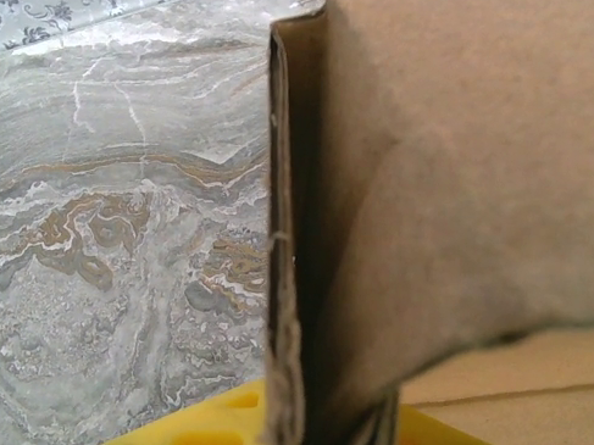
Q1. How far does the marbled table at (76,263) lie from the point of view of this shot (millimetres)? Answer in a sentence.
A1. It's about 207 mm away.

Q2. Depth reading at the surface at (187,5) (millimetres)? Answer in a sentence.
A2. I'd say 294 mm.

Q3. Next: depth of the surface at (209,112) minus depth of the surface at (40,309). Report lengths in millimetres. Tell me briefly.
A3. Something like 57 mm.

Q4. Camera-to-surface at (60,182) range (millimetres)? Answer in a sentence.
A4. It's 227 mm away.

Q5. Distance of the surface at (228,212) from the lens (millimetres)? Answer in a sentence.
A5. It's about 225 mm away.

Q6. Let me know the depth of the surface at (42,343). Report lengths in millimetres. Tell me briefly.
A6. 189 mm from the camera.

